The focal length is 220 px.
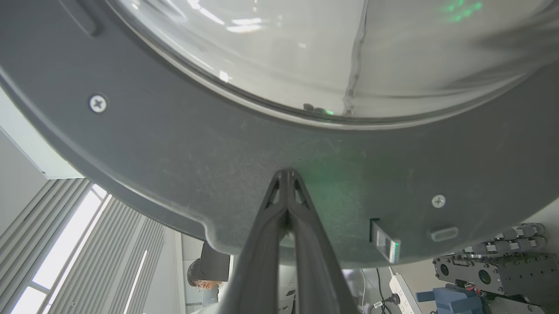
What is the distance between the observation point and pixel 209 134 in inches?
4.65

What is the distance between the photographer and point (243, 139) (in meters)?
0.120

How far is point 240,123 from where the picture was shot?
120mm

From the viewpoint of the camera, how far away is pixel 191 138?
11.8 centimetres
